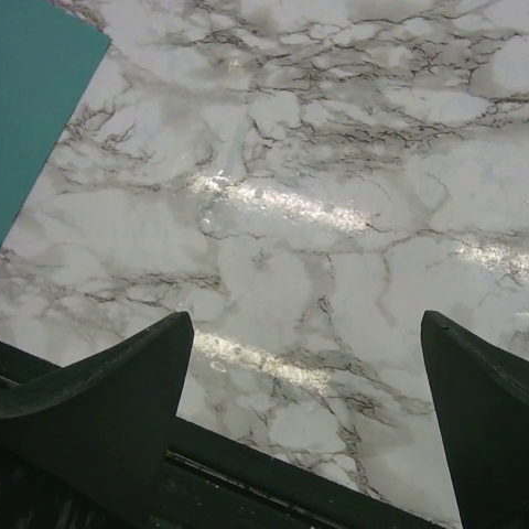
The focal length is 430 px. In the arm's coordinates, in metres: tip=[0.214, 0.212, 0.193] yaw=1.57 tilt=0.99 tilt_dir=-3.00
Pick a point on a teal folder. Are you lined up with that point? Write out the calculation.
Teal folder: pixel (33, 55)
Spot straight below the gripper: (363, 317)
Gap right in the picture ≈ -0.296 m
Gap up in the picture ≈ 0.242 m
Picture right, in the arm's axes = (cos(yaw), sin(yaw)) = (cos(1.57), sin(1.57)) = (0.001, 1.000)
Picture up, in the arm's axes = (-sin(yaw), cos(yaw)) = (-1.000, 0.001)
Move = gap right * picture right + gap up * picture up = -0.296 * (0.001, 1.000) + 0.242 * (-1.000, 0.001) = (-0.242, -0.296) m
Goal = tip + move = (0.214, 0.212) + (-0.242, -0.296) = (-0.028, -0.084) m
Distance to move = sqrt((-0.242)^2 + (-0.296)^2) = 0.382 m
Lined up (within 0.02 m)? 0.382 >= 0.02, so no
